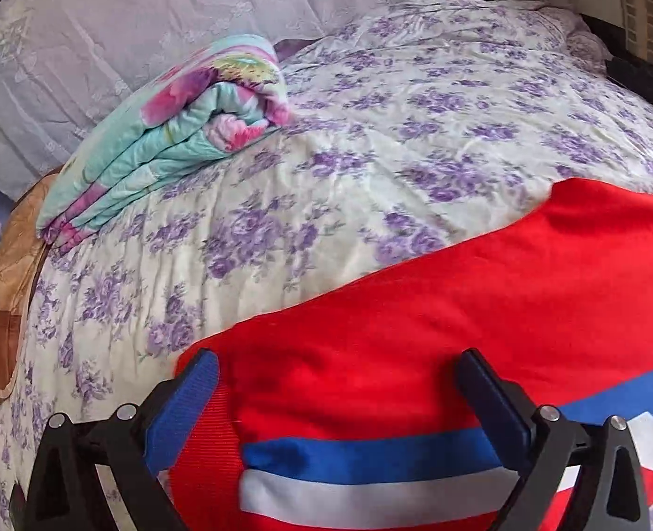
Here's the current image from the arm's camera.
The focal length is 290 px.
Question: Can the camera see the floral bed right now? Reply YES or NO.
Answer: YES.

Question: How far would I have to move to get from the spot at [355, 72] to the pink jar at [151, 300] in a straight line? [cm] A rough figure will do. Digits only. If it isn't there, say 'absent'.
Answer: absent

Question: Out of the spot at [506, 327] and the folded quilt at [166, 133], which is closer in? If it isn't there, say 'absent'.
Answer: spot at [506, 327]

